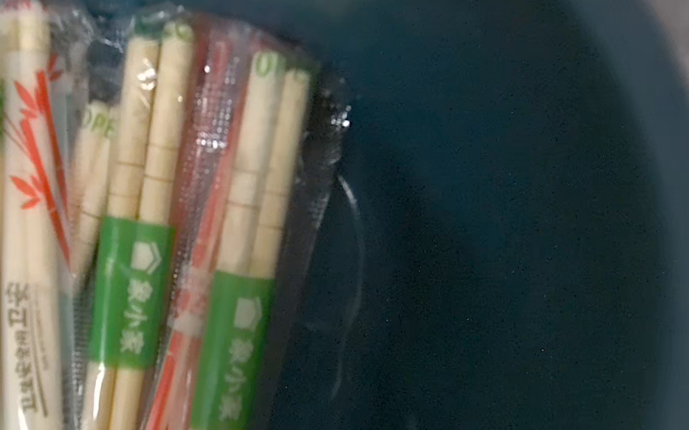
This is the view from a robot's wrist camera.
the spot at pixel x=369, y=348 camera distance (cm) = 11
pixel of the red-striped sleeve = x=191, y=296
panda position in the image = not in the image
